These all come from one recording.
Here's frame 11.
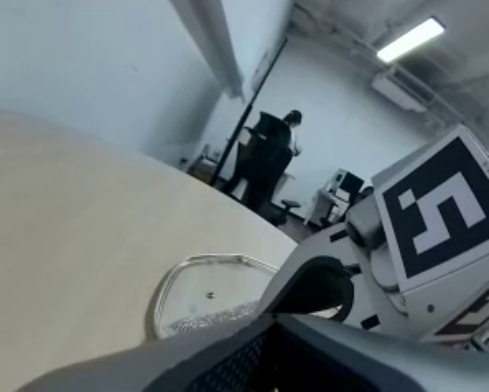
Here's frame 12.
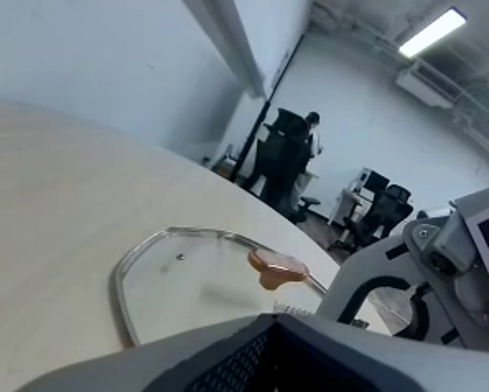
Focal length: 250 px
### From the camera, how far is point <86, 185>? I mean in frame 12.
Around 369 mm.

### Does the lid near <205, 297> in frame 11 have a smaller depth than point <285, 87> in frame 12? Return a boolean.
True

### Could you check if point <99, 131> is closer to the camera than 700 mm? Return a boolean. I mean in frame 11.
False

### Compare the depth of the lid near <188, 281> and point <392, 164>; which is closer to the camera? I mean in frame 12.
The lid near <188, 281>.

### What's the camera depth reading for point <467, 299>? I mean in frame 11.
Around 70 mm.

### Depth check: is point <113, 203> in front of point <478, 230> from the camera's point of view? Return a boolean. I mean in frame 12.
False

